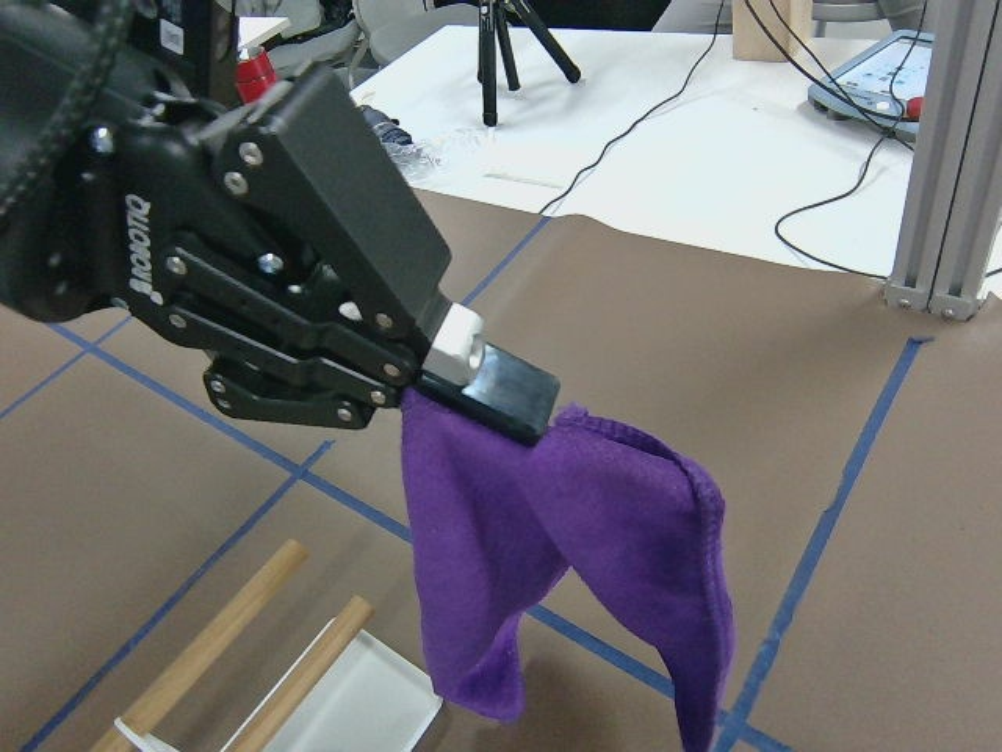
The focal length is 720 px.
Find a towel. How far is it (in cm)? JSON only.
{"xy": [597, 500], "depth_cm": 22.9}
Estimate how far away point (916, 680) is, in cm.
41.2
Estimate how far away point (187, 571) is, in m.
0.59
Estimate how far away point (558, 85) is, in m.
1.30
